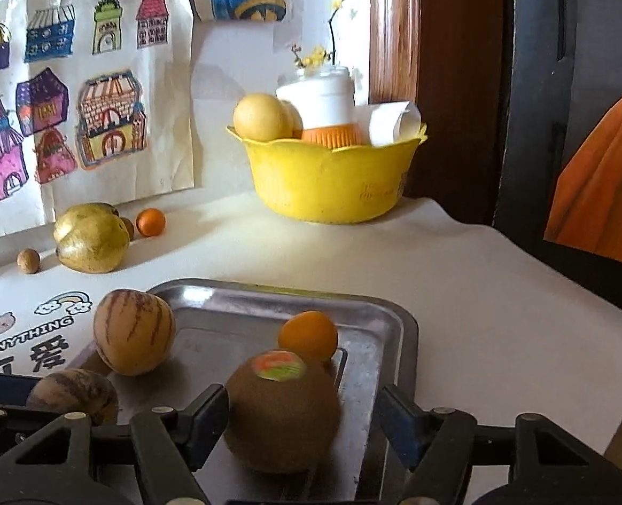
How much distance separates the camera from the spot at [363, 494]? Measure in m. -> 0.152 meters
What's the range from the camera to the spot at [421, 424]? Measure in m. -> 0.095 meters
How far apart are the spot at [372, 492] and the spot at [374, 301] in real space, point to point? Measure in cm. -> 13.9 centimeters
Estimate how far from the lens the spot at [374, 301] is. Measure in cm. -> 27.0 centimeters
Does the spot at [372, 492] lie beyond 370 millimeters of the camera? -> no
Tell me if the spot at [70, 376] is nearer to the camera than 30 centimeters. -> yes
